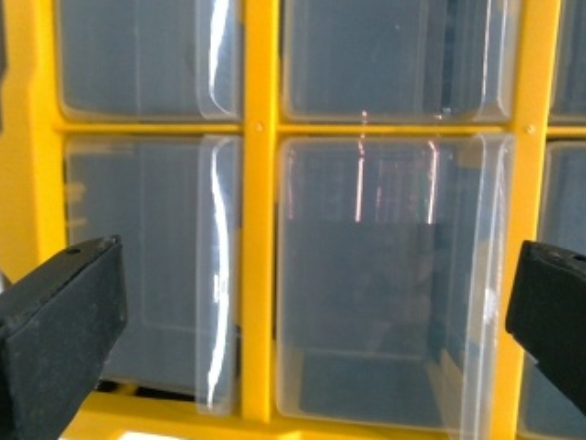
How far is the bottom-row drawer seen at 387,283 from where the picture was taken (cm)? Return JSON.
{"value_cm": 15.6}
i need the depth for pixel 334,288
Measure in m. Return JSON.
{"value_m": 0.158}
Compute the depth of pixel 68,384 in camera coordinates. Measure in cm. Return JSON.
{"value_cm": 6.6}
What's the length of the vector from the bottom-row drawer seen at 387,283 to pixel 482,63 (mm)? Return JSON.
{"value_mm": 85}
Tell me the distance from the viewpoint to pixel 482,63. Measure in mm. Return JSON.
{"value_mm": 139}
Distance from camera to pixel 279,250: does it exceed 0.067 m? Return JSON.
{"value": true}
